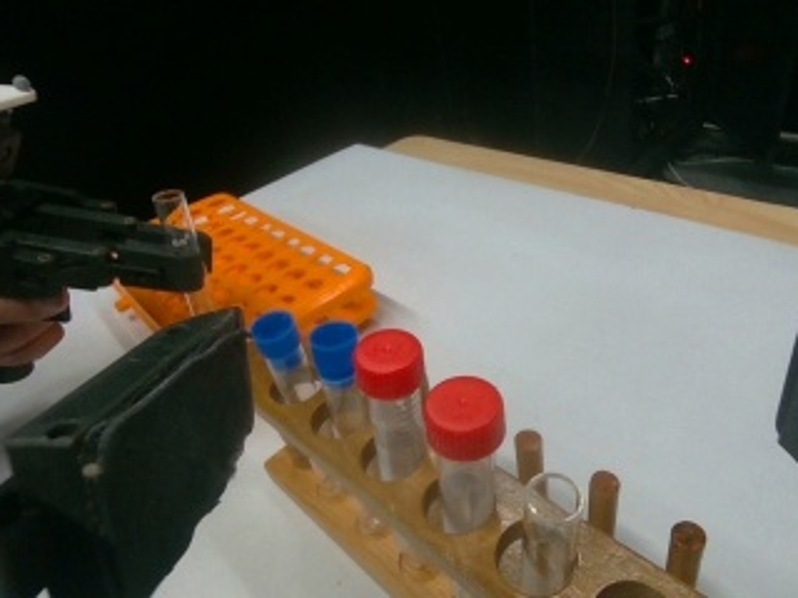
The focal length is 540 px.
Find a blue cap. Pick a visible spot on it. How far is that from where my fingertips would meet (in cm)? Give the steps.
Where the fingertips would meet: pixel (500, 330), depth ≈ 11.2 cm
Blue cap: pixel (335, 335), depth ≈ 18.0 cm
Ahead = object depth − fingertip depth = 18.0 − 11.2 = 6.8 cm
Right of the fingertips ≈ -4.9 cm
Down from the fingertips ≈ 0.6 cm
Straight-line distance = √(ahead² + right² + down²) = √(6.8² + (-4.9)² + 0.6²) = 8.4 cm
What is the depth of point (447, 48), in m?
1.632
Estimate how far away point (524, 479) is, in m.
0.200
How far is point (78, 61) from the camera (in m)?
0.874
